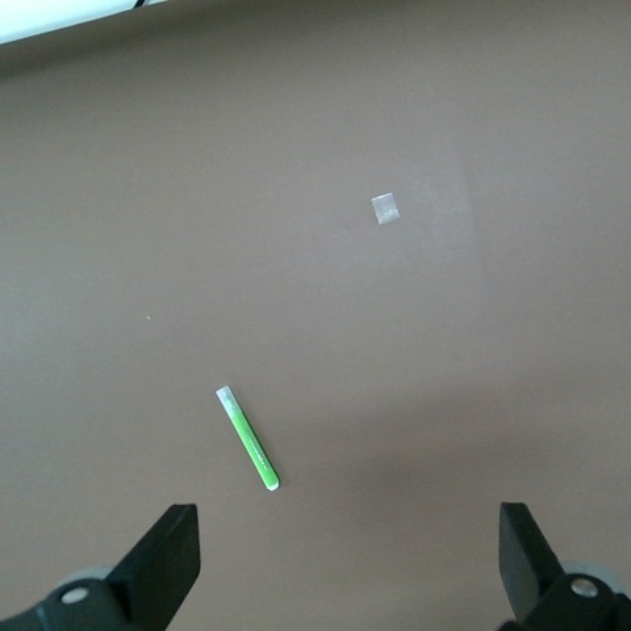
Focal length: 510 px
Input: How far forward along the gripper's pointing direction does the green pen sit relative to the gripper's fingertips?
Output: 410 millimetres.
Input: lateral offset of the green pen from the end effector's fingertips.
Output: Left: 146 millimetres.
